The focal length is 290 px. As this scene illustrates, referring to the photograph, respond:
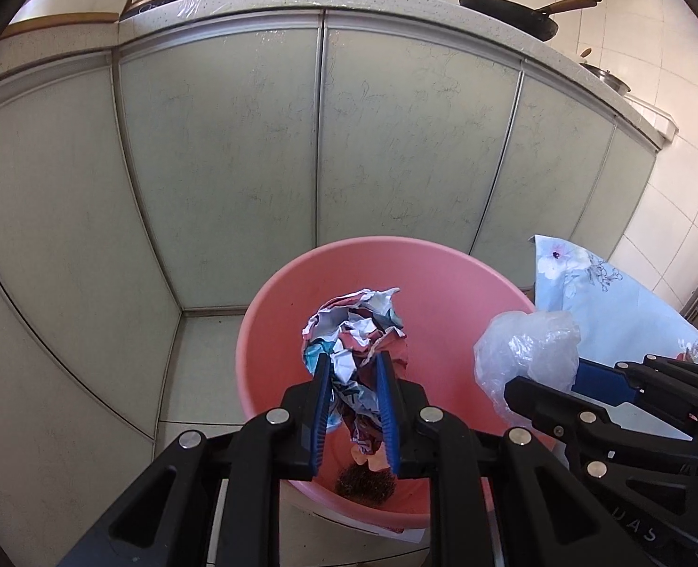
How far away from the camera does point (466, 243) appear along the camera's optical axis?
0.684 meters

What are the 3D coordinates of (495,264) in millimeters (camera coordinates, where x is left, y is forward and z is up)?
(-415, 752, 56)

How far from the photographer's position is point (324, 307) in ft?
0.442

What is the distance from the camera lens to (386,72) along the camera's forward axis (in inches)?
15.52

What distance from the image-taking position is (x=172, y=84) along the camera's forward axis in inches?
13.22

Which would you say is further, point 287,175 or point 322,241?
point 322,241

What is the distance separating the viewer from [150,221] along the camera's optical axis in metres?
0.503

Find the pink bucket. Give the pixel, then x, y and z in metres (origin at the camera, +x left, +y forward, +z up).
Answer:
(451, 270), at (-0.092, 0.249, 0.012)

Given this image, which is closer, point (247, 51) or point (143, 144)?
point (247, 51)

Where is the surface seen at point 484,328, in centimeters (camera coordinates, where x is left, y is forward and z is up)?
(-12.3, 24.3, -4.1)

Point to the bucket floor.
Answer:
(410, 493)

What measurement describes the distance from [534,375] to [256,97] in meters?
0.511

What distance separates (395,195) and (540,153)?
0.373 m

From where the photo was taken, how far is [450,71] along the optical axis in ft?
1.294

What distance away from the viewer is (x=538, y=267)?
283 millimetres

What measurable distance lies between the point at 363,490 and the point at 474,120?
0.627 m

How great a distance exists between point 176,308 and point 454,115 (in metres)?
0.782

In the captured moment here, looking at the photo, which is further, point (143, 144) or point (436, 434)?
point (143, 144)

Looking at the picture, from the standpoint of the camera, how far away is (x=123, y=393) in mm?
381
